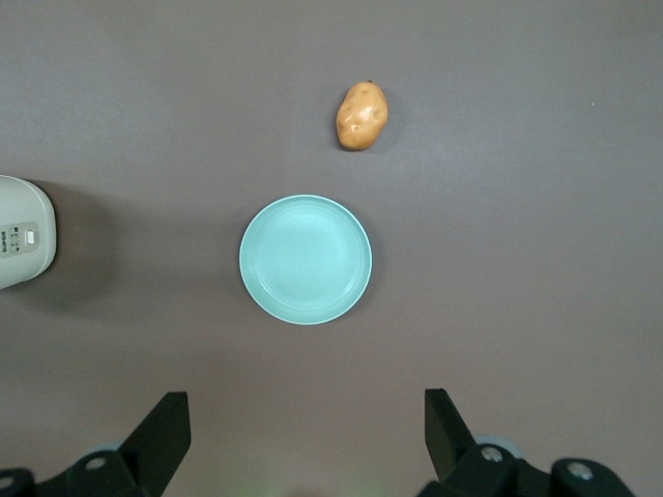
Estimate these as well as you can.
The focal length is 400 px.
Input: How far does the camera sit from the pale green plate @ column 306, row 260?
Output: 60.9 centimetres
Input: How far is the potato @ column 362, row 115 to the pale green plate @ column 306, row 260?
Output: 22.5 centimetres
Input: Estimate the camera's range to the spot at column 617, row 152.
Output: 57.8 centimetres
